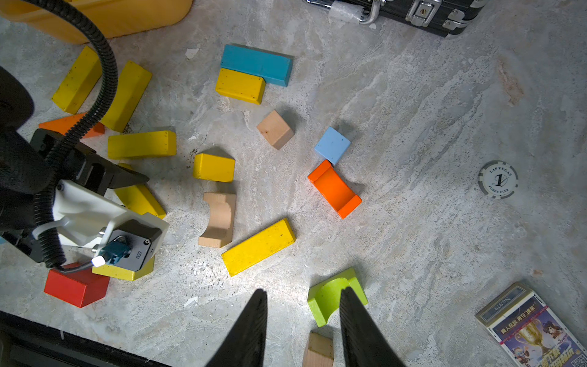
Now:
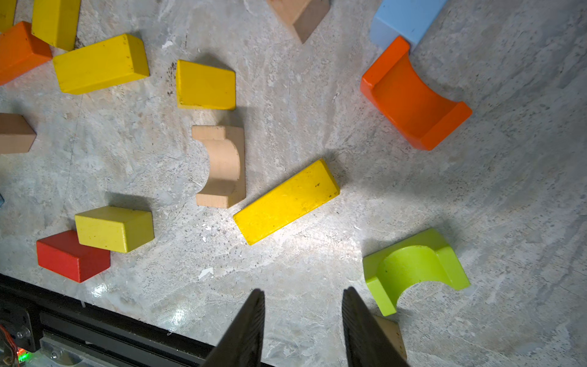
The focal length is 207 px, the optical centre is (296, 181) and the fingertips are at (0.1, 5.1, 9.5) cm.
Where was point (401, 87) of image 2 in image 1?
[330, 182]
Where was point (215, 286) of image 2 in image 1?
[197, 312]
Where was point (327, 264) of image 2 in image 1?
[285, 293]
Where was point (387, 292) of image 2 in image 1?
[322, 312]
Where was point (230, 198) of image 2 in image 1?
[222, 240]
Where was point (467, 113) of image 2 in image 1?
[359, 200]
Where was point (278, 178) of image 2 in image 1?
[256, 229]
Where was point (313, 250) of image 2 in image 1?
[276, 282]
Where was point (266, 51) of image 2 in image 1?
[256, 151]
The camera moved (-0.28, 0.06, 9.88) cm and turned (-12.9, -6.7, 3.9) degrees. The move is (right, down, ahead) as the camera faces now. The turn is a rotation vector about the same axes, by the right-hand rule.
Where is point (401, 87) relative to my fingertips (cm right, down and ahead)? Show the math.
In image 1: (330, 182)
Lens distortion: small
Without the rotation = (330, 182) rotated by (12.9, 6.7, -3.9) degrees = (355, 131)
Disparity in x = 355 − 401 = -46 px
Pixels from centre = 355 − 296 = 59 px
Depth = (focal length × move right − pixels from centre × move ahead) / disparity = (207 × (-0.28) − 59 × 9.88) / (-46) = (-57.96 − 582.92) / (-46) = -640.88 / (-46) = 13.9 cm
Right of the camera ≈ 7.0 cm
Down from the camera ≈ -5.9 cm
Offset = (right, down, depth) − fingertips = (7.0, -5.9, 13.9) − (0.1, 5.1, 9.5) = (6.9, -11.0, 4.4) cm
Is that point where the fingertips would close? no
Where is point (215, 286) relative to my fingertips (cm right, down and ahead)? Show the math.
In image 1: (197, 312)
Lens distortion: small, but non-square pixels can throw off triangulation
Estimated depth ≈ 21.4 cm
Right of the camera ≈ -8.5 cm
Down from the camera ≈ 10.1 cm
Offset = (right, down, depth) − fingertips = (-8.5, 10.1, 21.4) − (0.1, 5.1, 9.5) = (-8.6, 5.0, 11.9) cm
Is that point where the fingertips would close? no
